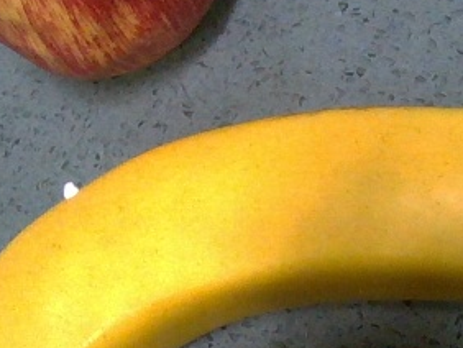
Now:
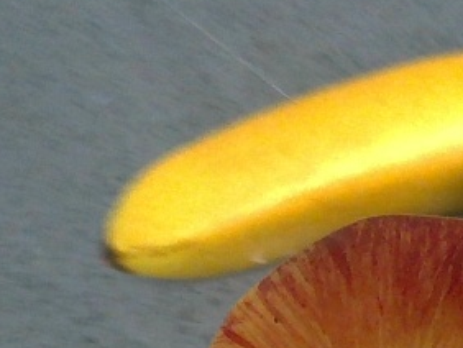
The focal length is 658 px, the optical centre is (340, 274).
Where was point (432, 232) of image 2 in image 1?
moved
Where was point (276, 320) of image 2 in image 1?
moved
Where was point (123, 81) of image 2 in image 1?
out of view
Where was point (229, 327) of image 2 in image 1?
moved
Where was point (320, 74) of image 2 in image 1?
out of view
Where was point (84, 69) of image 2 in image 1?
out of view
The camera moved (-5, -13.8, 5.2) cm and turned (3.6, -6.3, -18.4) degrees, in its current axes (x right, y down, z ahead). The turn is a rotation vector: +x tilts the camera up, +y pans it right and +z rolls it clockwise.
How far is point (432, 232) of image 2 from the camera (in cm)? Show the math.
In image 1: it moved, so can't triangulate
Estimated depth: about 7.6 cm
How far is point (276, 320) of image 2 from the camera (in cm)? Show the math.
In image 1: it moved, so can't triangulate
Estimated depth: about 7.4 cm
